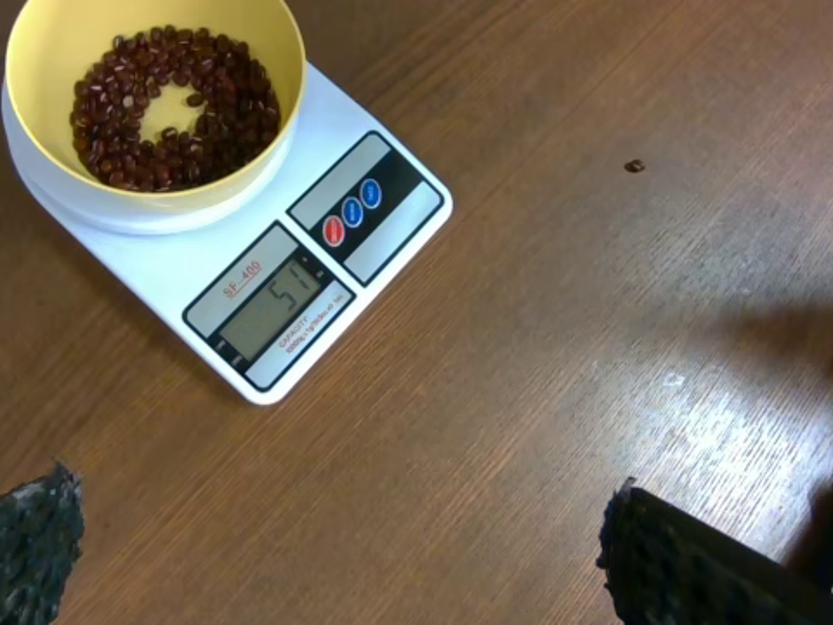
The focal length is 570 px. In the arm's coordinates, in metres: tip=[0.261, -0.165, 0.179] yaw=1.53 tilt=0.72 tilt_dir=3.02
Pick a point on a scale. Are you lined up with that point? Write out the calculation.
Scale: at (259, 283)
Spot straight below the gripper: (321, 480)
Error right in the picture ≈ -0.033 m
Error up in the picture ≈ 0.094 m
Picture right, in the arm's axes = (cos(yaw), sin(yaw)) = (cos(1.53), sin(1.53)) = (0.041, 0.999)
Picture up, in the arm's axes = (-sin(yaw), cos(yaw)) = (-0.999, 0.041)
Move = error right · picture right + error up · picture up = -0.033 · (0.041, 0.999) + 0.094 · (-0.999, 0.041) = (-0.095, -0.029) m
Target = tip + move = (0.261, -0.165) + (-0.095, -0.029) = (0.166, -0.194) m
Length of the move = √((-0.095)² + (-0.029)²) = 0.099 m
Lined up (within 0.02 m)? 0.099 ≥ 0.02, so no
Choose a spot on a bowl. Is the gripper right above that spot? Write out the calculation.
Bowl: at (66, 28)
Spot straight below the gripper: (321, 480)
Error right in the picture ≈ -0.122 m
Error up in the picture ≈ 0.197 m
Picture right, in the arm's axes = (cos(yaw), sin(yaw)) = (cos(1.53), sin(1.53)) = (0.041, 0.999)
Picture up, in the arm's axes = (-sin(yaw), cos(yaw)) = (-0.999, 0.041)
Move = error right · picture right + error up · picture up = -0.122 · (0.041, 0.999) + 0.197 · (-0.999, 0.041) = (-0.202, -0.114) m
Target = tip + move = (0.261, -0.165) + (-0.202, -0.114) = (0.059, -0.279) m
Length of the move = √((-0.202)² + (-0.114)²) = 0.232 m
Lined up (within 0.02 m)? 0.232 ≥ 0.02, so no
